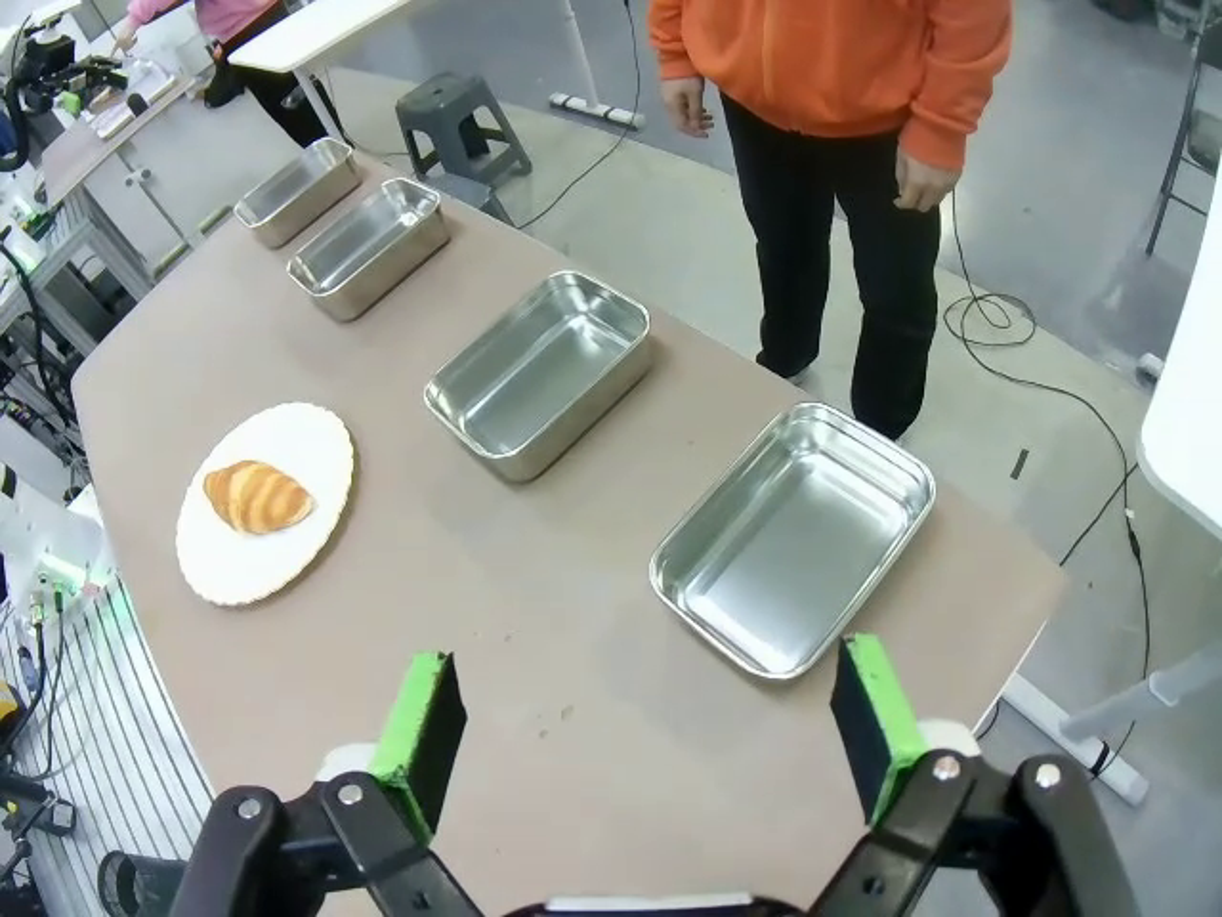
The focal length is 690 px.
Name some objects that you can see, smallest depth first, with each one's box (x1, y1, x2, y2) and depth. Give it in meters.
1. white table: [73, 199, 1064, 915], 0.444 m
2. white table: [1004, 183, 1222, 804], 0.453 m
3. rectangular metal tray: [649, 403, 936, 680], 0.489 m
4. croissant: [204, 460, 315, 535], 0.580 m
5. white plate: [176, 403, 355, 606], 0.589 m
6. rectangular metal tray: [424, 271, 651, 481], 0.624 m
7. rectangular metal tray: [286, 180, 449, 321], 0.792 m
8. rectangular metal tray: [233, 138, 361, 250], 0.823 m
9. white table: [229, 0, 412, 139], 1.354 m
10. gray plastic stool: [428, 174, 514, 225], 1.631 m
11. gray plastic stool: [395, 73, 533, 185], 1.972 m

